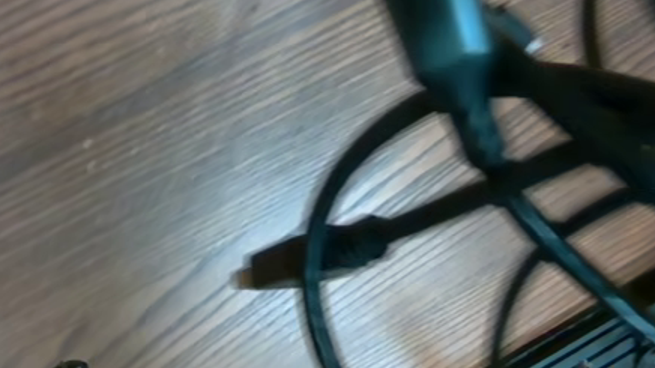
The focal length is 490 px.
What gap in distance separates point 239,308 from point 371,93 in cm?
14.2

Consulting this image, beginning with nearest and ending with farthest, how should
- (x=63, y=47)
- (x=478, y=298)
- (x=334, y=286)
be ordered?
(x=63, y=47) → (x=334, y=286) → (x=478, y=298)

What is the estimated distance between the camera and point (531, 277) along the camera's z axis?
0.338m

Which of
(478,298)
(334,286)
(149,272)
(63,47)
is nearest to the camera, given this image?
(63,47)

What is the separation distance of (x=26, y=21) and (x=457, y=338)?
0.311 meters

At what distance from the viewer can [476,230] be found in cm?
30.7

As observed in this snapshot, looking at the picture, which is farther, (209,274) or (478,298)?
(478,298)

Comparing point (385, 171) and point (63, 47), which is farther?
point (385, 171)

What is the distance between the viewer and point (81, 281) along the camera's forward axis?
248mm

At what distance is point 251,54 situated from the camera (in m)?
0.228

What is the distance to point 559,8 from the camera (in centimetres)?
26.2

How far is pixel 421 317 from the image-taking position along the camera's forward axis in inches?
12.73

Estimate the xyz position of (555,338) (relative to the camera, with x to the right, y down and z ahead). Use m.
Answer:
(0.175, 0.119, 0.362)

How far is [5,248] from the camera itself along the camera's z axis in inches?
9.10

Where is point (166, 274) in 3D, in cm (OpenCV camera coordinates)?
(-8.6, 4.8, 26.0)

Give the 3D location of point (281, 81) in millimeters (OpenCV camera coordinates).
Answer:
(-21, -48, 237)

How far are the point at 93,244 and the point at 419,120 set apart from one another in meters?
0.178

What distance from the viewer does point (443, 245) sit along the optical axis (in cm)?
30.4

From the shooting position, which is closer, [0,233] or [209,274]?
[0,233]

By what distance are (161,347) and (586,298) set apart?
308 mm

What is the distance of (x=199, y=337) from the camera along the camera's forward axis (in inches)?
11.06

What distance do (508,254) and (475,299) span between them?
1.53 inches

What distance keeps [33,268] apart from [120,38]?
120 mm
